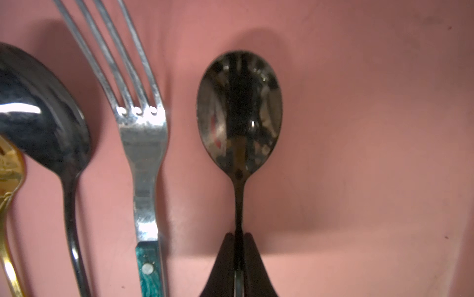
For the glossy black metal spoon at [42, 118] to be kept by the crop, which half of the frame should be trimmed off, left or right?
Right
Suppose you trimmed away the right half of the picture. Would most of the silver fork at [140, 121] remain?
Yes
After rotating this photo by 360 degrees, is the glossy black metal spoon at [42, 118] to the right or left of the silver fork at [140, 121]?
Left
